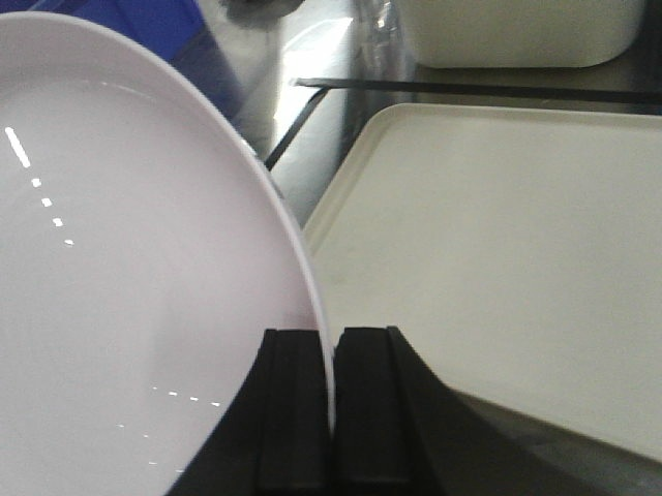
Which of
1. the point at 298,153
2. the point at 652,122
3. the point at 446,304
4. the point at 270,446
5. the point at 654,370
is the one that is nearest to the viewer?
the point at 270,446

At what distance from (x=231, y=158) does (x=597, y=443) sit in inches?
11.14

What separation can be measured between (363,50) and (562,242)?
399 millimetres

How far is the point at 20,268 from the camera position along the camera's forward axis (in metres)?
0.163

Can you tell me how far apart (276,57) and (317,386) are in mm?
702

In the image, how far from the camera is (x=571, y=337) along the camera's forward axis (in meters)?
0.339

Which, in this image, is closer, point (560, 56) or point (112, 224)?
point (112, 224)

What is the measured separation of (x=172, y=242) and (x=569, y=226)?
1.078 feet

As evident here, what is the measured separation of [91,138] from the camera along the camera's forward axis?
15.3cm

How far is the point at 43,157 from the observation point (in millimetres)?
159

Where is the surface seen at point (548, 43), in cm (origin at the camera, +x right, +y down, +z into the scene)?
(20.8, -17.9, 48.8)

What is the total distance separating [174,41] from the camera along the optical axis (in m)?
0.757

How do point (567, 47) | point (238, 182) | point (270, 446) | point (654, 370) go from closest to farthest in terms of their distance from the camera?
1. point (270, 446)
2. point (238, 182)
3. point (654, 370)
4. point (567, 47)

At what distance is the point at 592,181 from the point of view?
0.406 m

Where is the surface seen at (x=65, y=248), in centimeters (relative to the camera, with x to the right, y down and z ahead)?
(-8.3, 0.5, 16.2)

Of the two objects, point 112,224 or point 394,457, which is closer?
point 394,457

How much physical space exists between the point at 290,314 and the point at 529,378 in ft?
0.817

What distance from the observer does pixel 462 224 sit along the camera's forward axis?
42.7 centimetres

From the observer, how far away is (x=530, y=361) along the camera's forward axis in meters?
0.339

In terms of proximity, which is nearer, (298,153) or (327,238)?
(327,238)

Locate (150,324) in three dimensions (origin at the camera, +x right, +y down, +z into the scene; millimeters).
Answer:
(-56, 29, 161)

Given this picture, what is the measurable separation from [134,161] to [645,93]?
45.8 centimetres

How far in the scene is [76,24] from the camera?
126 mm
